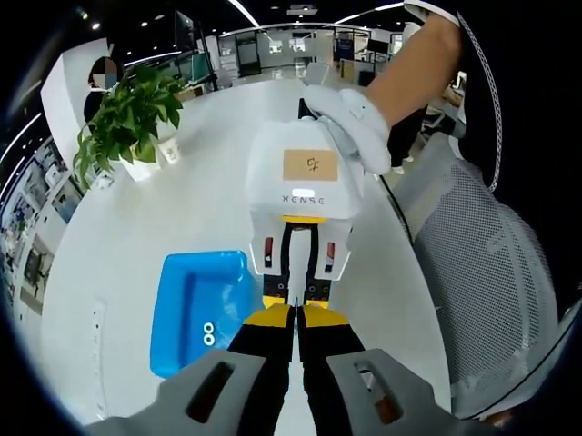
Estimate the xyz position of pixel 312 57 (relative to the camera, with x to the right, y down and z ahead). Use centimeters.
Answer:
(49.9, -456.9, 397.8)

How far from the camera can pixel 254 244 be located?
164mm

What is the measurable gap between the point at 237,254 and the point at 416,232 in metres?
0.30

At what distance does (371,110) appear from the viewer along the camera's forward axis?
8.0 cm

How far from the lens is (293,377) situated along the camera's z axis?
165 mm

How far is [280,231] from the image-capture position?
16.0 cm

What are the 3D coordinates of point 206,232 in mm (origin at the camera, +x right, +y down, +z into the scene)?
(-152, 24, 309)

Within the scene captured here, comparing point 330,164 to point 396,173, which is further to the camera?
point 396,173

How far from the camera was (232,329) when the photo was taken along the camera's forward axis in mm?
204

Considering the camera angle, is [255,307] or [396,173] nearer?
[255,307]

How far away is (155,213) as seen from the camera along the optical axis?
35.2 cm

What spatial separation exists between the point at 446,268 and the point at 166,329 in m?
0.40

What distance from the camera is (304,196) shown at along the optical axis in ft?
0.29

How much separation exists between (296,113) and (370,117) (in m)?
0.66

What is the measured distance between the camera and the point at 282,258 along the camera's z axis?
163 mm

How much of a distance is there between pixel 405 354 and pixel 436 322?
6.6 centimetres

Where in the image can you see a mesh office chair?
(491, 272)

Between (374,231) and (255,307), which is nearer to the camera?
(255,307)
